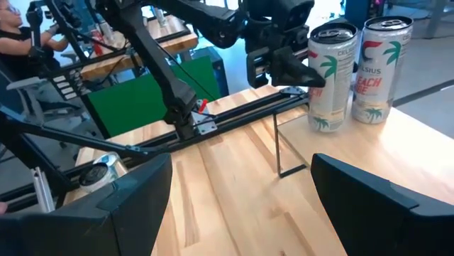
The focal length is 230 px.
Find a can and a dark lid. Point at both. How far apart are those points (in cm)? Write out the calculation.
Can: pixel (386, 32), depth ≈ 29.3 cm
Dark lid: pixel (92, 176), depth ≈ 41.5 cm
Difference in the image plane ≈ 49.4 cm
Depth difference = 41.5 − 29.3 = 12.2 cm
Straight-line distance = √(difference in the image plane² + depth difference²) = √(49.4² + 12.2²) = 50.9 cm
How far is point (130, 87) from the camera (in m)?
1.535
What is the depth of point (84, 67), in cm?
156.0
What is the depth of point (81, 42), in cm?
163.2
